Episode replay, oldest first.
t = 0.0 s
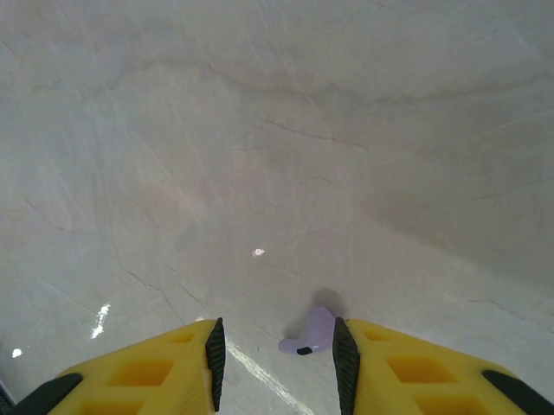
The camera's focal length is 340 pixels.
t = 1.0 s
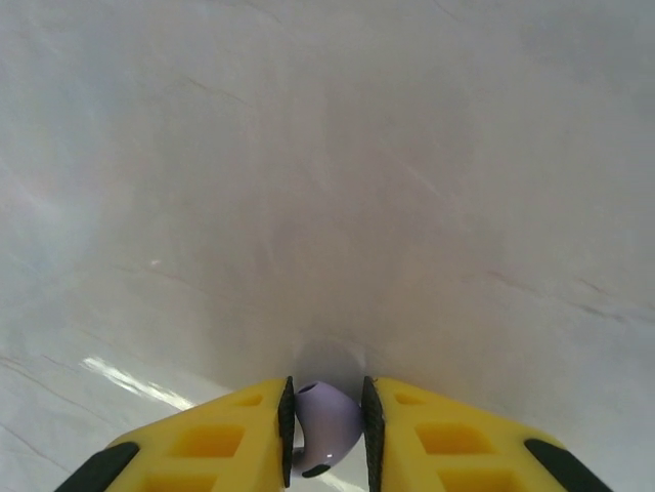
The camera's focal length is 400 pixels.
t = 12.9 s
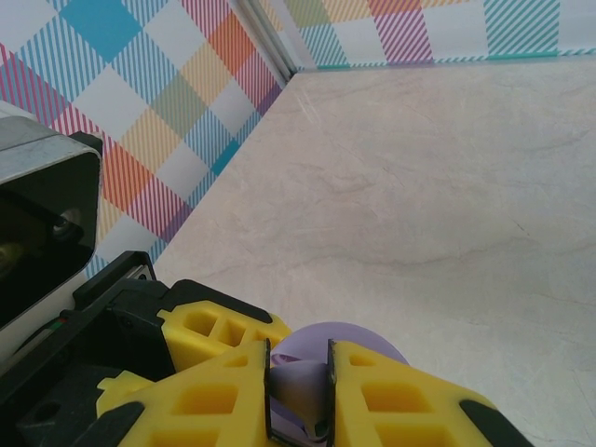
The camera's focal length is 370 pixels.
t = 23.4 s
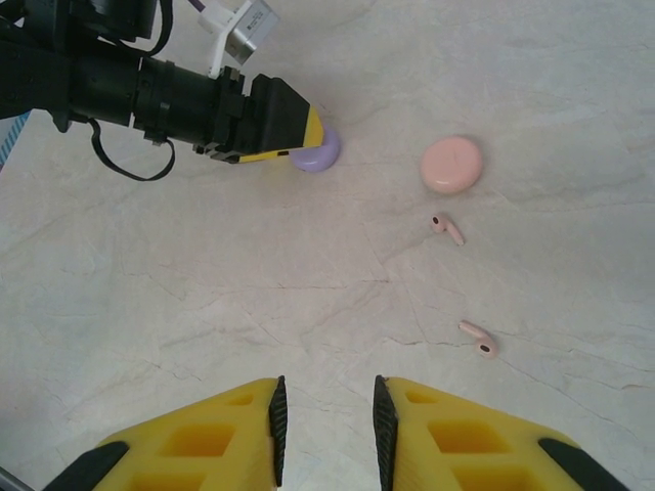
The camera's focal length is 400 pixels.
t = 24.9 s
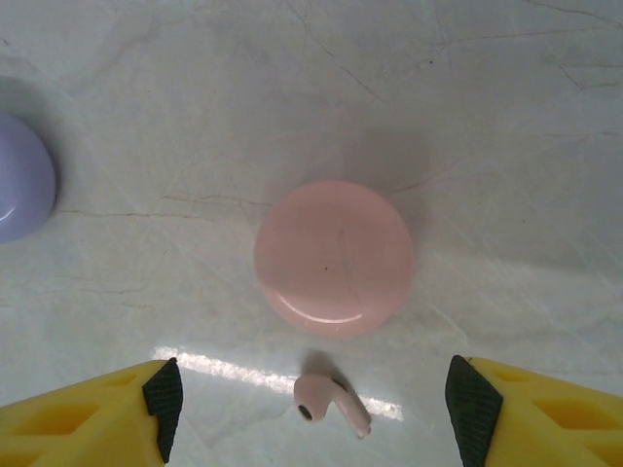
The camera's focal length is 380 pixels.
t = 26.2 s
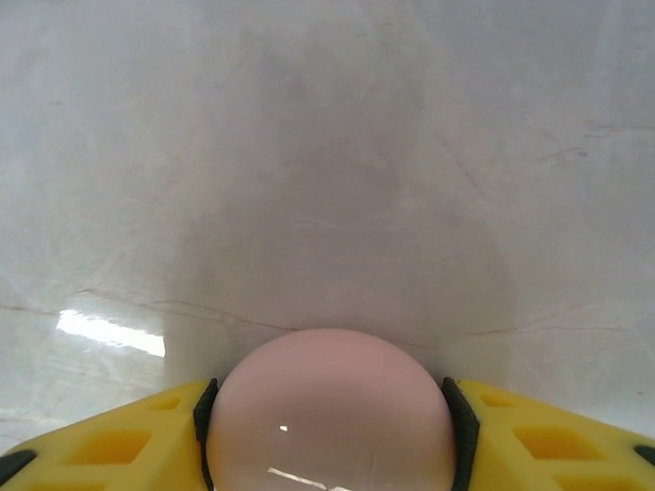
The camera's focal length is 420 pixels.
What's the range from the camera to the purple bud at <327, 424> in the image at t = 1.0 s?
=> 85 millimetres.
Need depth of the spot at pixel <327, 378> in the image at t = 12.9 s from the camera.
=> 84 millimetres.
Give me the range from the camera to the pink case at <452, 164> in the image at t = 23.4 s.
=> 325 millimetres.
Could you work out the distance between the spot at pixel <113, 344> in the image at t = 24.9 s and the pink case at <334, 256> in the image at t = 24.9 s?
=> 106 millimetres.
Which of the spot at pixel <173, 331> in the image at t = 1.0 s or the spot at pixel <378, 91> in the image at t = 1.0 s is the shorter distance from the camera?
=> The spot at pixel <378, 91> in the image at t = 1.0 s.
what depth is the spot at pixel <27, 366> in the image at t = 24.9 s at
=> 167 millimetres.
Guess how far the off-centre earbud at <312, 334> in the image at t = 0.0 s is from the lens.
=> 134 millimetres.
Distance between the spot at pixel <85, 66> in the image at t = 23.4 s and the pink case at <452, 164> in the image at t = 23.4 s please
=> 272 millimetres.
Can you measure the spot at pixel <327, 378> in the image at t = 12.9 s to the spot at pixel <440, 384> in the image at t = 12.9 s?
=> 26 millimetres.
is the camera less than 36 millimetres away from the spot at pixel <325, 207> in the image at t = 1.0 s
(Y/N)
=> N.
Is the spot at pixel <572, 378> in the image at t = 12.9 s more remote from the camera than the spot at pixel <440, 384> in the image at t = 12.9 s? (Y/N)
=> Y.
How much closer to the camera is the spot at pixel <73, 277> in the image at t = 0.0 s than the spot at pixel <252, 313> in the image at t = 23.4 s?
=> 142 millimetres.
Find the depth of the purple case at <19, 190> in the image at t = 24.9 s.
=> 133 millimetres.
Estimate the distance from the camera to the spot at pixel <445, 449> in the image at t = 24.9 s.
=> 138 millimetres.
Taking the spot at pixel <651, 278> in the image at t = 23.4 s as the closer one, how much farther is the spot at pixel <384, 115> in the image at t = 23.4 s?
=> 119 millimetres.
